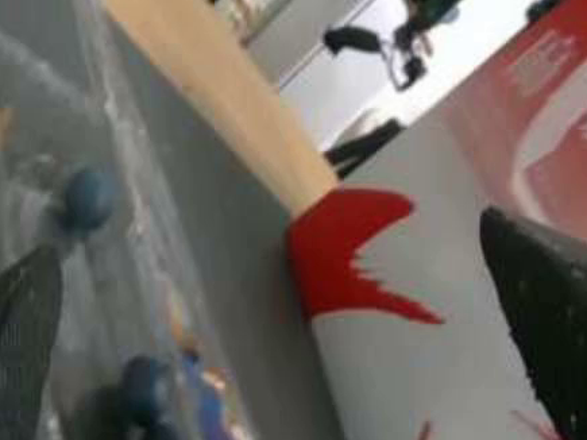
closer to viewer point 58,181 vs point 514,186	Point 58,181
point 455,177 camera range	45.2 cm
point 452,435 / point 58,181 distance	25.6 cm
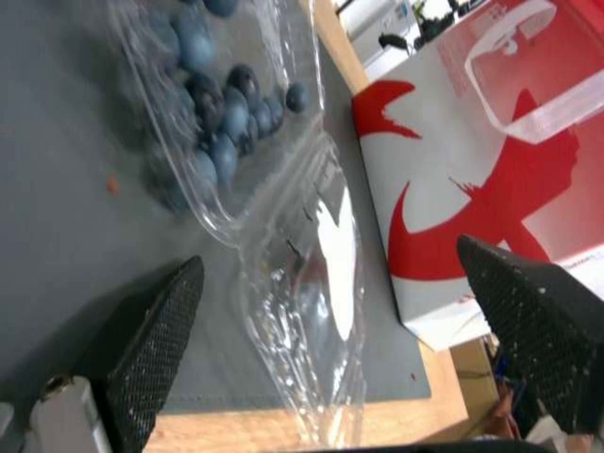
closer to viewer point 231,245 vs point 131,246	Point 131,246
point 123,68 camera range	12.9 cm
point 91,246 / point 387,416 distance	24.7 cm
